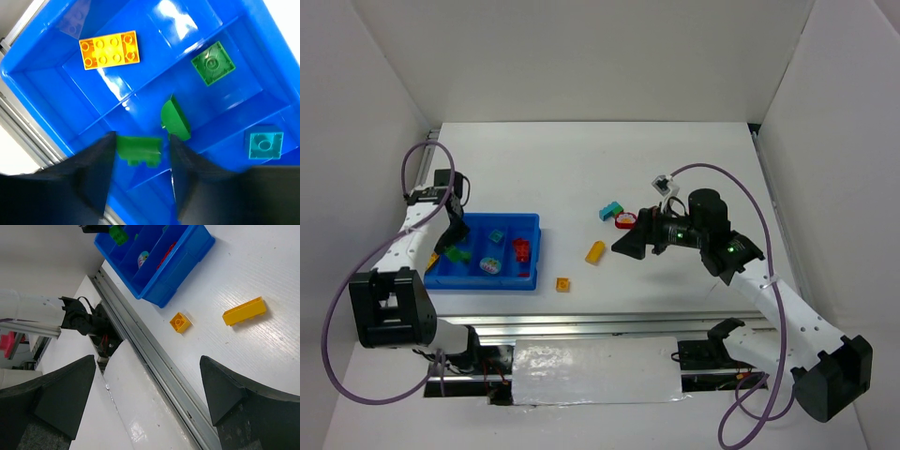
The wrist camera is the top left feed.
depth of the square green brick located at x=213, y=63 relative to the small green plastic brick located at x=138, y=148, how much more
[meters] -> 0.042 m
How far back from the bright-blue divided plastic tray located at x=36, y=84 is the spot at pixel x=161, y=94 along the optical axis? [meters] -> 0.042 m
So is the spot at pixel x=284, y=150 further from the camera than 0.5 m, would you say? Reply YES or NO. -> NO
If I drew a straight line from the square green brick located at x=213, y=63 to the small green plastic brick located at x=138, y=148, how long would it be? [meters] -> 0.112 m
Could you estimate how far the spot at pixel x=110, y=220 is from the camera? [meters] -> 0.333 m
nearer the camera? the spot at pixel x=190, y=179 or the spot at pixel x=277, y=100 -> The spot at pixel x=190, y=179
